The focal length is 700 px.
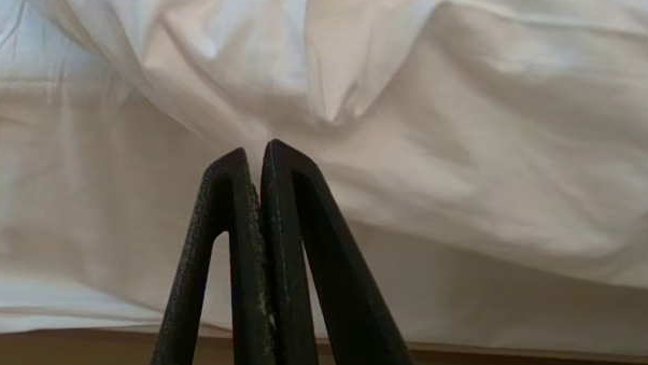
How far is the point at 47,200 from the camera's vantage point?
46.9 cm

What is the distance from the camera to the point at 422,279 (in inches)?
19.75

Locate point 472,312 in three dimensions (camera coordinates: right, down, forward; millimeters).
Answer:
(100, 92, 520)

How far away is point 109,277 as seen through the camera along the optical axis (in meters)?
0.512

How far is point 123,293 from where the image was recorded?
0.520m

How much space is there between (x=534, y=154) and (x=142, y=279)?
291mm

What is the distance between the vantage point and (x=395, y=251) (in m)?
0.484

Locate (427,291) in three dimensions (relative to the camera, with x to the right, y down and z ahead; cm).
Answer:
(6.9, 7.6, 50.7)

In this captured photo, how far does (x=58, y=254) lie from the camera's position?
0.503 meters

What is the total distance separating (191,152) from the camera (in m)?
0.447

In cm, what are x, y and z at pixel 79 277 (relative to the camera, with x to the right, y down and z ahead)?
(-18.8, 7.3, 51.7)

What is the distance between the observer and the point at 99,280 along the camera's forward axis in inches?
20.28

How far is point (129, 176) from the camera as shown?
1.493 ft
